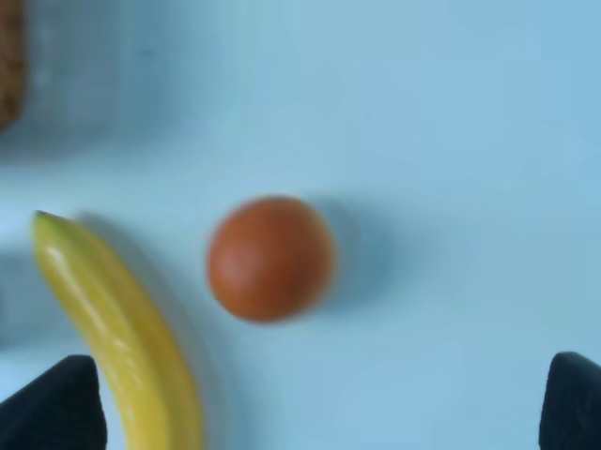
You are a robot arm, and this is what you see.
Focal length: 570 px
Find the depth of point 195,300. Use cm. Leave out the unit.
32.8
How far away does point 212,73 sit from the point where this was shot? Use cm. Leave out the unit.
32.7
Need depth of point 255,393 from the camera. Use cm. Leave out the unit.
32.4
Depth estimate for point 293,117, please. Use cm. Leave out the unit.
32.3
